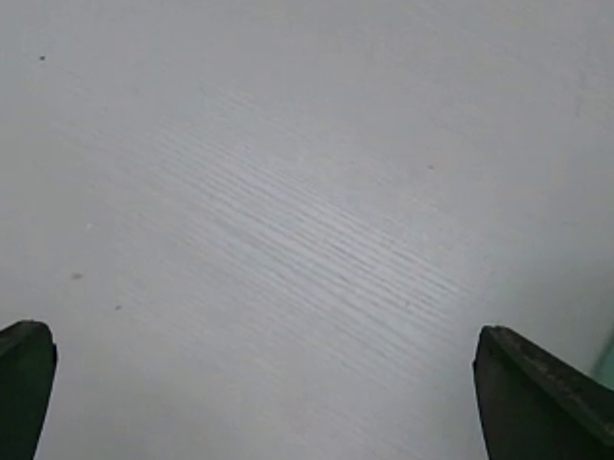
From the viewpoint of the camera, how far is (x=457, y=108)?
1.583ft

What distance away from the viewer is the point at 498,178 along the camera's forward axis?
0.479 meters

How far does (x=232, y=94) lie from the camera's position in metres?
0.455

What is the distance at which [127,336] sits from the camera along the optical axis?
416mm

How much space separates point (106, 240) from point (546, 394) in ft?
1.143

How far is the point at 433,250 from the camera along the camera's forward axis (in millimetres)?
461

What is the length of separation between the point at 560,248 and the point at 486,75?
0.119 meters

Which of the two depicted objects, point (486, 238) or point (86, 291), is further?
point (486, 238)

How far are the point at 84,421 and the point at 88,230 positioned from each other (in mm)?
104

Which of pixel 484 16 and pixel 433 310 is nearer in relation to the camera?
pixel 433 310

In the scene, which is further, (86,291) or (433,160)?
(433,160)

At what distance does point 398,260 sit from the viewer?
1.495ft

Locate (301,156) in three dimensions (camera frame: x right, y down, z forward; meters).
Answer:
(-0.004, -0.043, 0.456)

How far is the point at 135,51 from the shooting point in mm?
449

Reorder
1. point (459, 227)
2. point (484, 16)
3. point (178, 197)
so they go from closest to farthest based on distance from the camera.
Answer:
1. point (178, 197)
2. point (459, 227)
3. point (484, 16)

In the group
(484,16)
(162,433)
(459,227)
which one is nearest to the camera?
(162,433)

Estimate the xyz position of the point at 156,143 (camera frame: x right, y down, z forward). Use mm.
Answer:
(-86, -50, 441)

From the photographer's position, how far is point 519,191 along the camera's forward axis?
480 mm

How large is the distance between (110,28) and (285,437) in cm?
25.7

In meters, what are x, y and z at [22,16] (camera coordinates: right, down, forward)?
(-0.164, -0.123, 0.439)

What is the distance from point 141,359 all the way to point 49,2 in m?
0.213

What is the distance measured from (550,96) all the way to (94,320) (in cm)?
31.5

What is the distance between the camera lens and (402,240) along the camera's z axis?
1.505 feet
